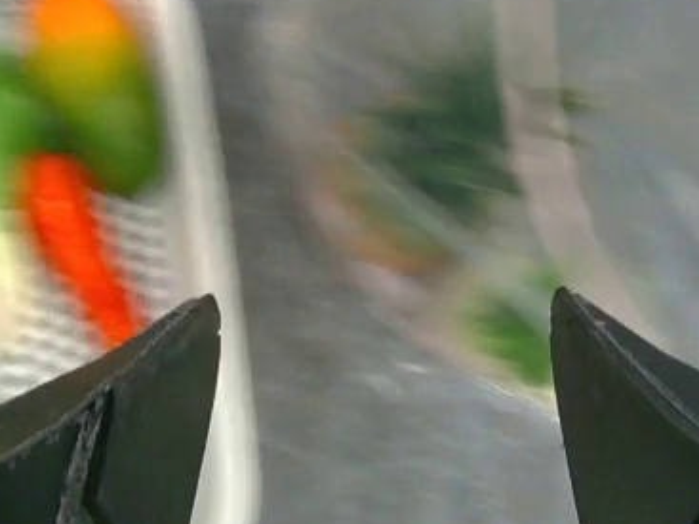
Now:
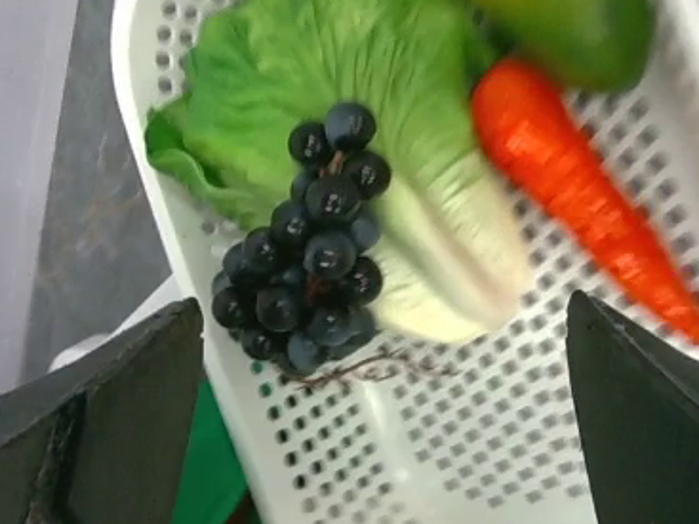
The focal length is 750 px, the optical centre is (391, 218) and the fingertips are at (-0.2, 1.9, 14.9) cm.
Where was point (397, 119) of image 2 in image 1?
out of view
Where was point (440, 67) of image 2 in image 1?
[7, 137]
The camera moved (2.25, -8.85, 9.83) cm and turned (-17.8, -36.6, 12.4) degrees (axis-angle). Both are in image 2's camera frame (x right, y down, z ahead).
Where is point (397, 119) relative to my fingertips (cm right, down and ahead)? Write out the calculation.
Same point in image 1: out of view, so can't triangulate
Depth by eye ≈ 28.3 cm
Right of the camera = (x - centre x) · depth / focal length = (397 - 391) · 28.3 / 750 = 0.2 cm
Down from the camera = (y - centre y) · depth / focal length = (119 - 218) · 28.3 / 750 = -3.7 cm
From the fingertips = (right, down, depth) - fingertips = (0.2, -3.7, 28.3) - (-0.2, 1.9, 14.9) = (0.4, -5.6, 13.4) cm
Between the fingers? no
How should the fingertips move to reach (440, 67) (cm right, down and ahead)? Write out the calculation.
Same point in image 1: (7, 137)
Lens distortion: small
Corrected for the turn = (7, 137) rotated by (17.8, 36.6, -12.4) degrees = (475, -66)
Disparity in y = -66 - 67 = -133 px
Pixels from centre = -66 - 218 = -284 px
Depth = (focal length · move down - pixels from centre · move ahead) / disparity = (750 · (-8.85) - (-284) · 9.83) / (-133) = (-6637.5 - (-2791.72)) / (-133) = -3845.78 / (-133) = 28.9 cm
Right of the camera = (x - centre x) · depth / focal length = (440 - 391) · 28.9 / 750 = 1.9 cm
Down from the camera = (y - centre y) · depth / focal length = (67 - 218) · 28.9 / 750 = -5.8 cm
From the fingertips = (right, down, depth) - fingertips = (1.9, -5.8, 28.9) - (-0.2, 1.9, 14.9) = (2.1, -7.7, 14.0) cm
Between the fingers? no
